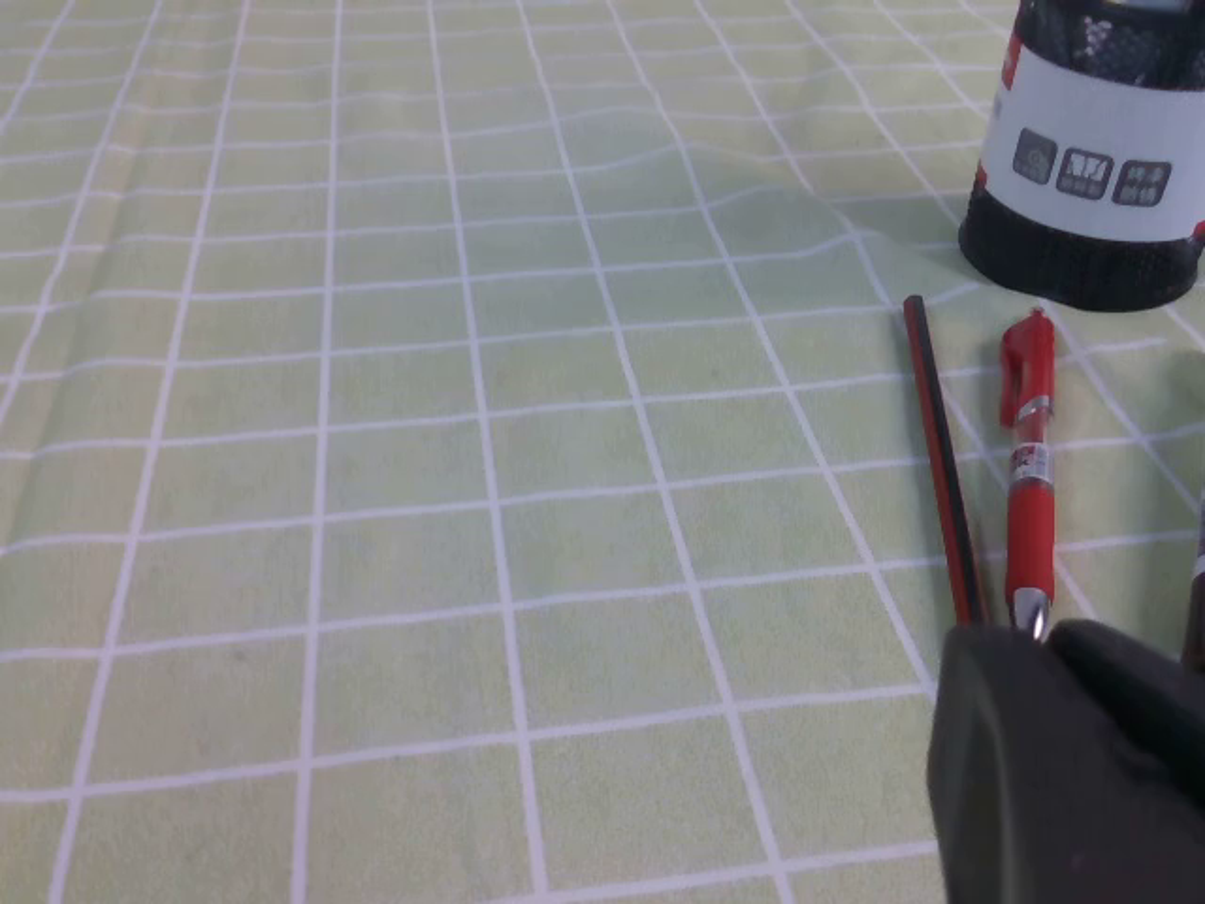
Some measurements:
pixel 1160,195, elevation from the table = 4.3 cm
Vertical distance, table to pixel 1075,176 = 4.5 cm
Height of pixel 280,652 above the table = 0.0 cm
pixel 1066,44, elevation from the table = 8.4 cm
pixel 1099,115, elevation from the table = 6.6 cm
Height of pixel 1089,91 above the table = 7.2 cm
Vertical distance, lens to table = 21.5 cm
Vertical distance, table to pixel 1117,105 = 7.0 cm
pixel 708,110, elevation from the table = 0.0 cm
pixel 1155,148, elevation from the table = 5.9 cm
